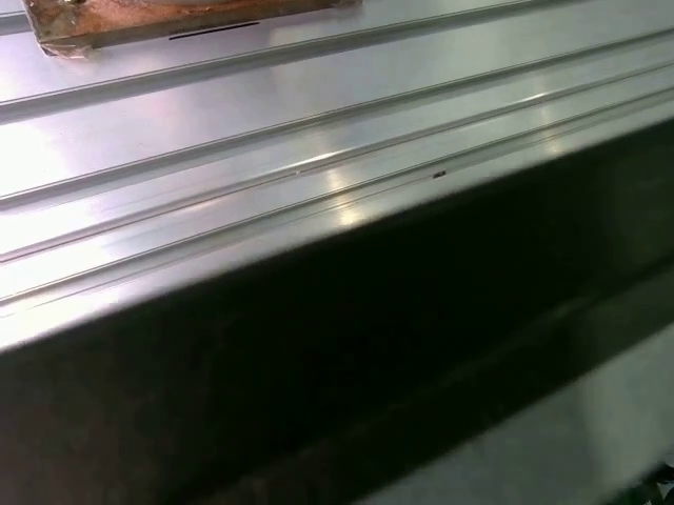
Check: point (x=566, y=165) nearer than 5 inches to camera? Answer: No.
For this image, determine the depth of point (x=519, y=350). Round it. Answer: 8 inches.
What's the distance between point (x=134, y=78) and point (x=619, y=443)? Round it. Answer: 11 inches.
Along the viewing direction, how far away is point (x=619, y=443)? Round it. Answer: 8 inches.
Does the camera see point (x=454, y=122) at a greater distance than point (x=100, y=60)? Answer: Yes.
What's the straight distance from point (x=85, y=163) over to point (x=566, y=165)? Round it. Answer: 10 inches.
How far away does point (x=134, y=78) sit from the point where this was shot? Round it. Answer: 7 inches.
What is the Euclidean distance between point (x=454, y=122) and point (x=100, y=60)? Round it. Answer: 7 inches.
